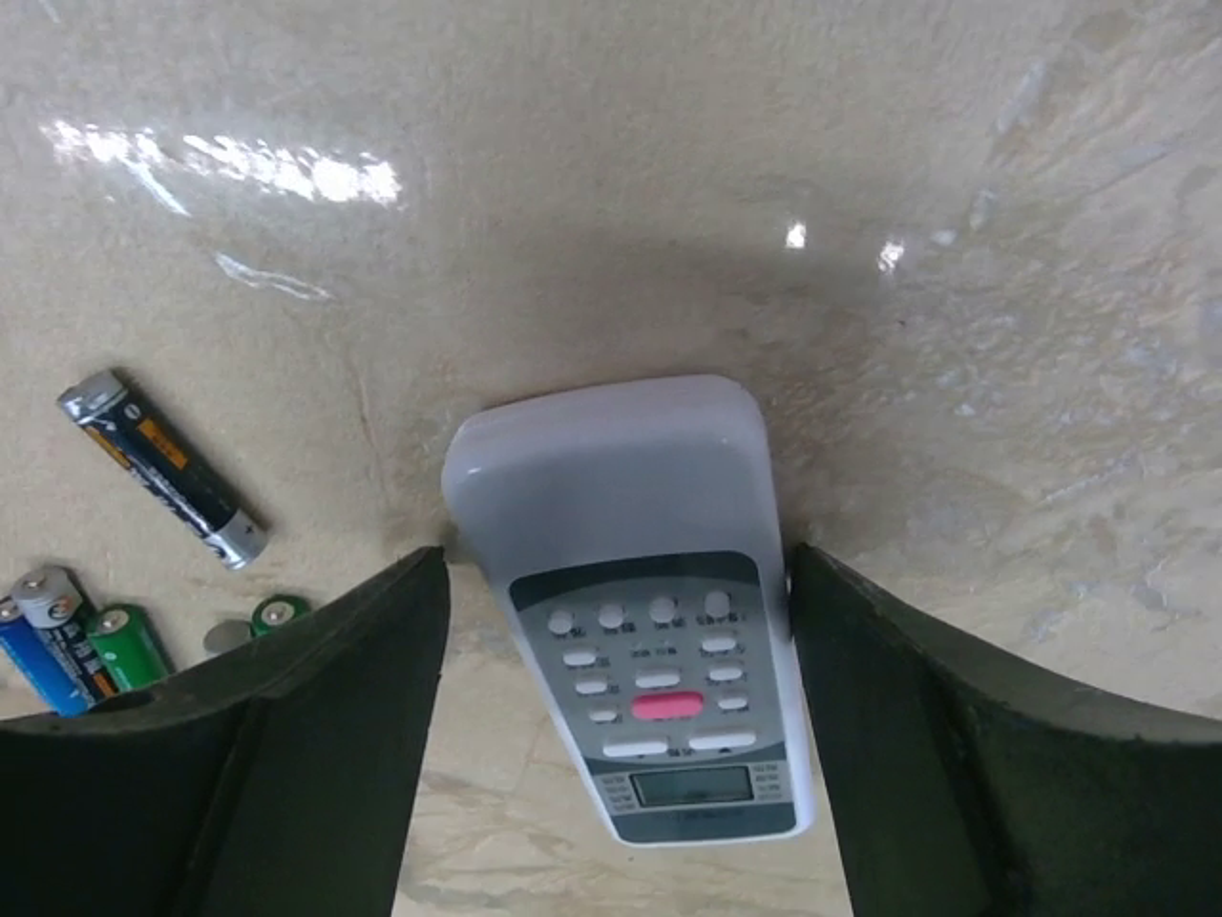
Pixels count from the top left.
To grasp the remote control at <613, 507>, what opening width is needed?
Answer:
That'd be about 51 mm.
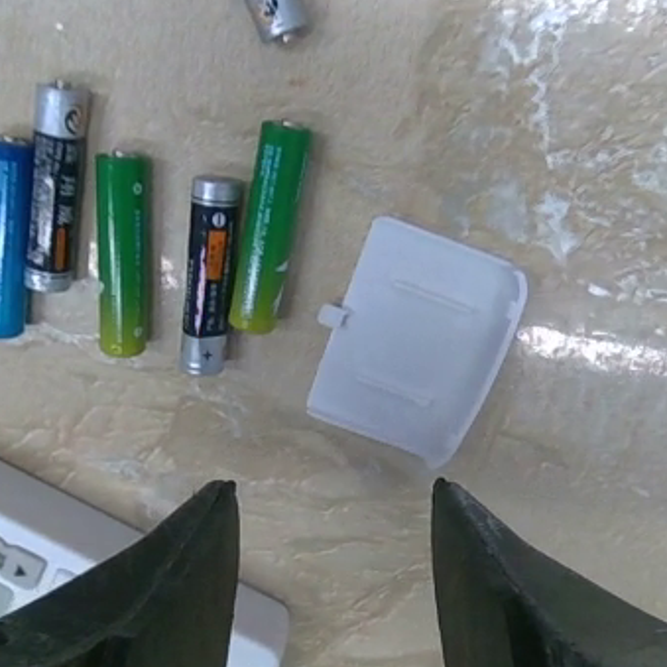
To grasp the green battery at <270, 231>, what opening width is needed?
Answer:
That'd be about 11 mm.
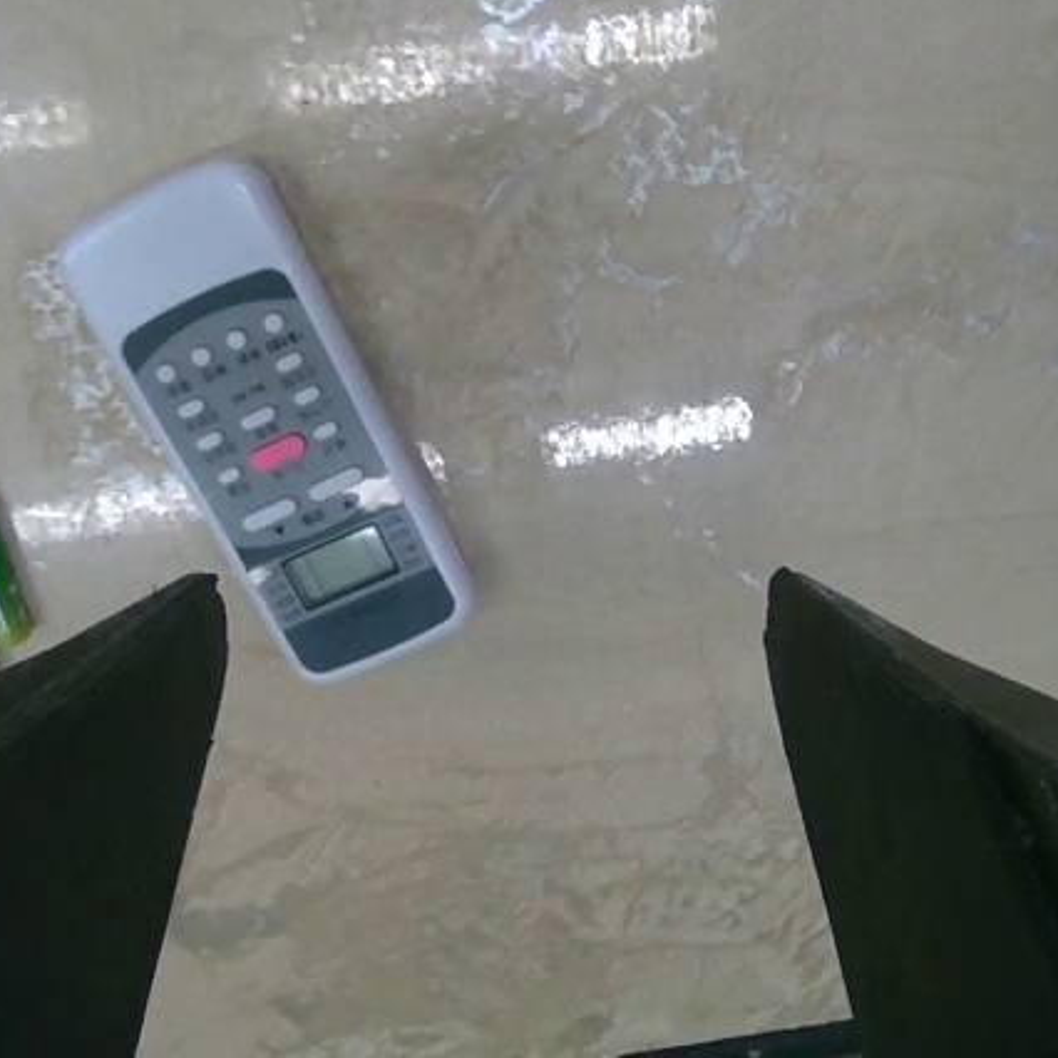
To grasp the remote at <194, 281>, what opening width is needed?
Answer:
That'd be about 52 mm.
